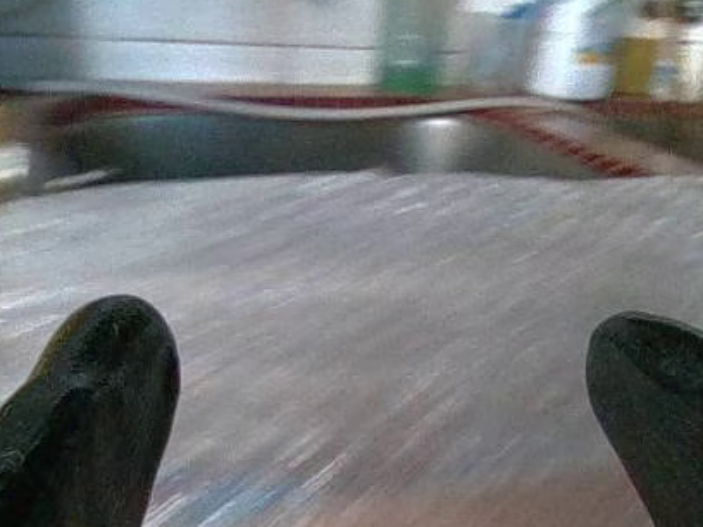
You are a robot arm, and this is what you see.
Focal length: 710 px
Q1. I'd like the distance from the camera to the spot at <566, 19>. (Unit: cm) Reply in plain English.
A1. The z-distance from the camera to the spot at <566, 19> is 72.7 cm.

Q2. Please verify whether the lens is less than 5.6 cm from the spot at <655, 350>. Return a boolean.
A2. False

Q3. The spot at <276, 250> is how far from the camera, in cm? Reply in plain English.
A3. The spot at <276, 250> is at a depth of 24.6 cm.

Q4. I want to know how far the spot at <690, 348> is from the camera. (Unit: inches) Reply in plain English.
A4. From the viewpoint of this photo, the spot at <690, 348> is 3.4 in away.

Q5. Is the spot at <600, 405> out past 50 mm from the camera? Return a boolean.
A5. True

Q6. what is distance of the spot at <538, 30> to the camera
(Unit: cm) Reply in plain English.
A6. From the lens, the spot at <538, 30> is about 74.9 cm away.

